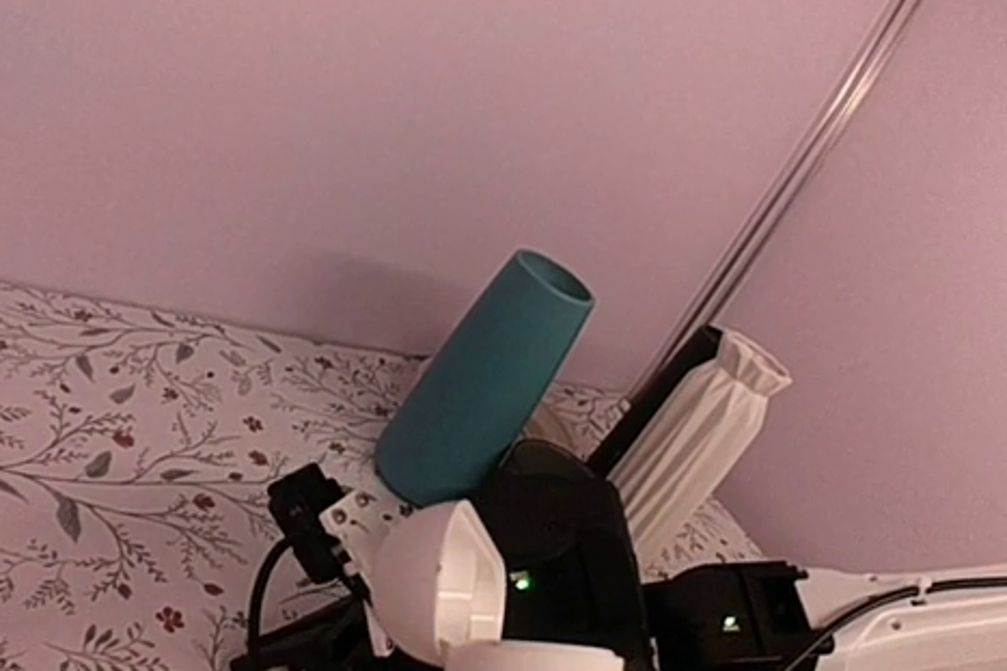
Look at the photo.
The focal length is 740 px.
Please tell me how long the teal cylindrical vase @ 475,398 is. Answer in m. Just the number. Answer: 0.222
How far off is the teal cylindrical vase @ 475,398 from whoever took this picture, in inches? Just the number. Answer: 21.4
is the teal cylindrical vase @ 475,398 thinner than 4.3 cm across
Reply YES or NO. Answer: NO.
